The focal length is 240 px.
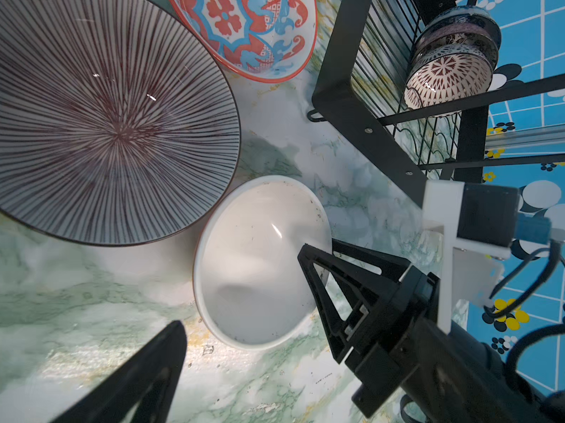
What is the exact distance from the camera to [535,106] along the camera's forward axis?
1.904 ft

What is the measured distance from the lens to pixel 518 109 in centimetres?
60.8

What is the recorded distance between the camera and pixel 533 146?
0.659 metres

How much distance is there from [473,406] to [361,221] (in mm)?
279

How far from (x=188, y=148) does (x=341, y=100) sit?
0.462 ft

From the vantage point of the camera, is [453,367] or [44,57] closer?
[453,367]

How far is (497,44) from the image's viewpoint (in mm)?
303

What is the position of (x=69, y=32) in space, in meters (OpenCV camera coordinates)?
(-0.109, -0.087, 0.125)

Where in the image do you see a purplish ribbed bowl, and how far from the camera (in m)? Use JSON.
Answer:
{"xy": [92, 121], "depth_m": 0.149}

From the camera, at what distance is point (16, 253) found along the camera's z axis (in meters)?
0.140

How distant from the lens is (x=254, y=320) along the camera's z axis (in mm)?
199

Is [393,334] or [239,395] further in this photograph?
[239,395]

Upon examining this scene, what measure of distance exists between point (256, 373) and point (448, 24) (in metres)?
0.481

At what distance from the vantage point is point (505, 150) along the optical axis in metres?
0.710

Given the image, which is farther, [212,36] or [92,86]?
[212,36]

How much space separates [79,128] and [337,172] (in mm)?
245

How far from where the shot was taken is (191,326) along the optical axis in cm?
20.0

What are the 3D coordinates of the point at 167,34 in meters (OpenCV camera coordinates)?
(-0.065, -0.094, 0.134)
